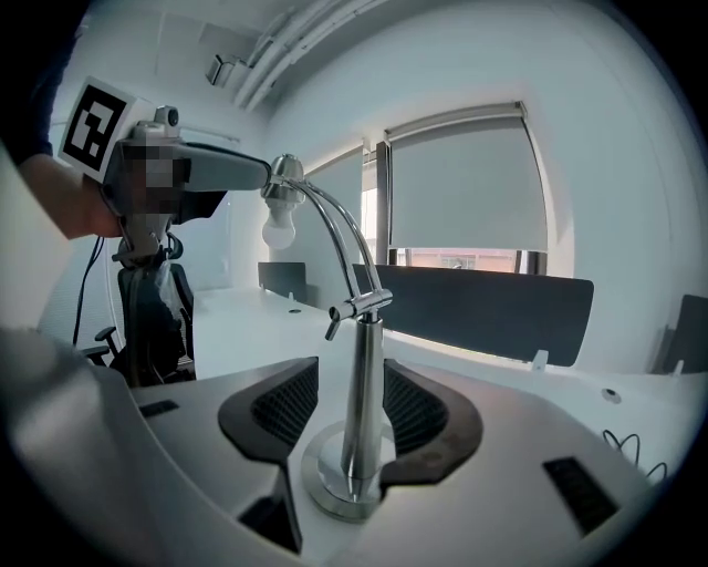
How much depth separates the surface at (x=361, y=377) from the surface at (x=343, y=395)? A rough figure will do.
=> Around 0.17 m
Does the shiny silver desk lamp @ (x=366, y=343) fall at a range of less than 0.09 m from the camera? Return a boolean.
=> False
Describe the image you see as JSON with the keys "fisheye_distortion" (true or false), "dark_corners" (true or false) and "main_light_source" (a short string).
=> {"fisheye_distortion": true, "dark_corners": true, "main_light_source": "daylight from the windows"}
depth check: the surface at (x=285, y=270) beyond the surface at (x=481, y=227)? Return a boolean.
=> True
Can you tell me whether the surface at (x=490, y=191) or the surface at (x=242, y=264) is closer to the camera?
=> The surface at (x=490, y=191)
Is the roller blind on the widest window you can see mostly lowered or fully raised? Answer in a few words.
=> Mostly lowered
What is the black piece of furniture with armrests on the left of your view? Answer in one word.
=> Chair
